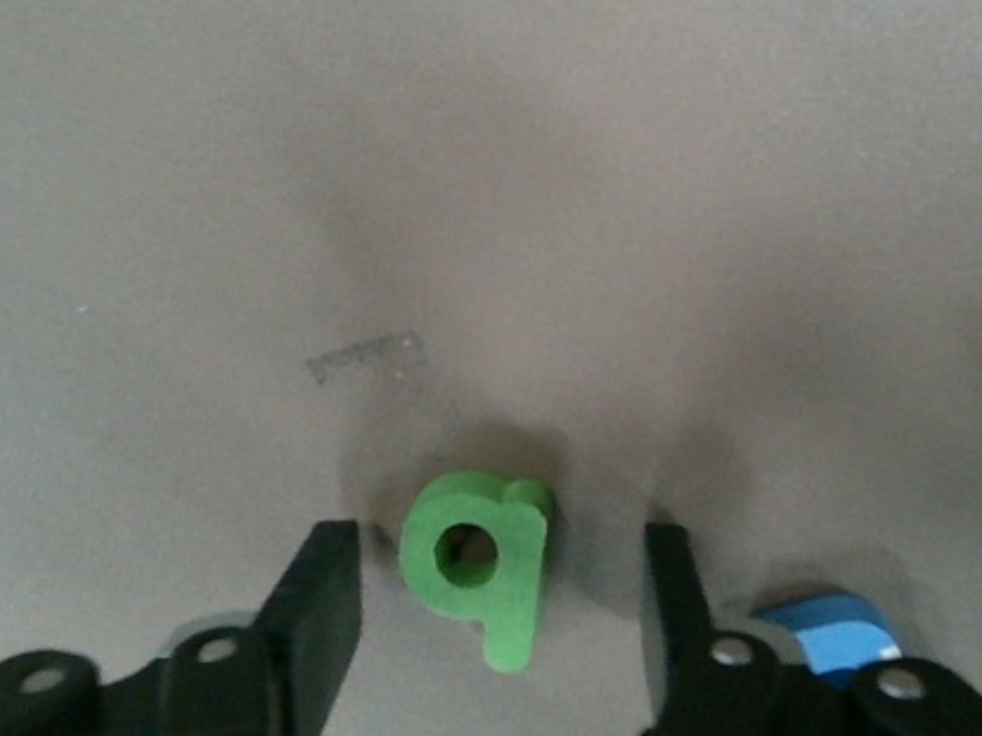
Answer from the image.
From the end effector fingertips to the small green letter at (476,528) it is 19 millimetres.
